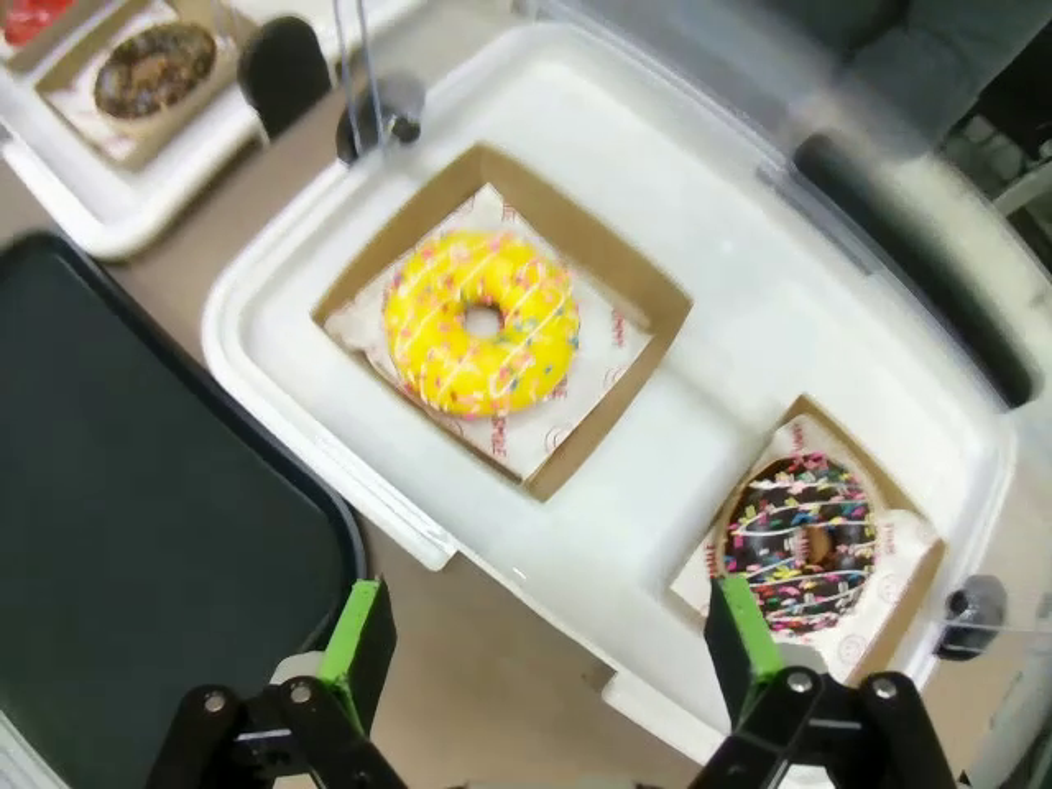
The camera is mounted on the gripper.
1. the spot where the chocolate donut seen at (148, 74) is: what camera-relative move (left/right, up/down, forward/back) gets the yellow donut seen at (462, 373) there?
left by 21.4 cm, up by 19.8 cm, forward by 2.2 cm
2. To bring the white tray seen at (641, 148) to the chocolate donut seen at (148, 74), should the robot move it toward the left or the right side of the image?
left
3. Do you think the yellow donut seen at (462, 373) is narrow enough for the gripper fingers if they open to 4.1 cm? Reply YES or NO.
NO
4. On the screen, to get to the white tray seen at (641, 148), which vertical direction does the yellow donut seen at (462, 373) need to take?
up
